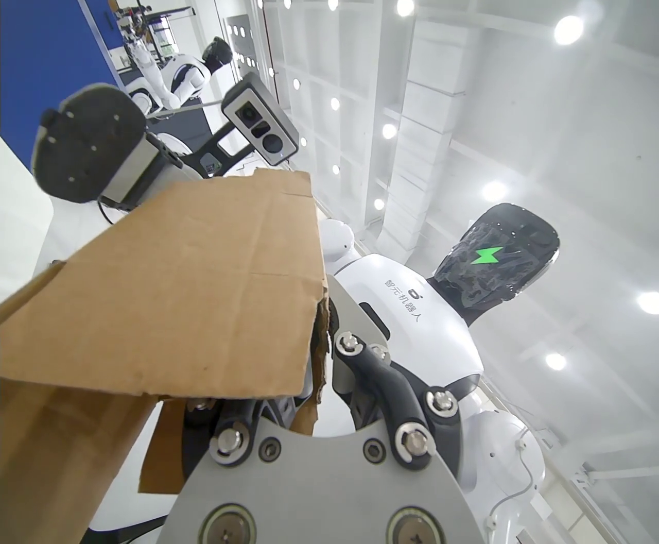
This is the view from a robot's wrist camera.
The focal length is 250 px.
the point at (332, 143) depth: 5.83 m.
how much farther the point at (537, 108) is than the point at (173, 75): 0.87 m.
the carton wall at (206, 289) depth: 0.07 m.
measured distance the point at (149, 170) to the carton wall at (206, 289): 0.12 m.
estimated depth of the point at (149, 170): 0.14 m.
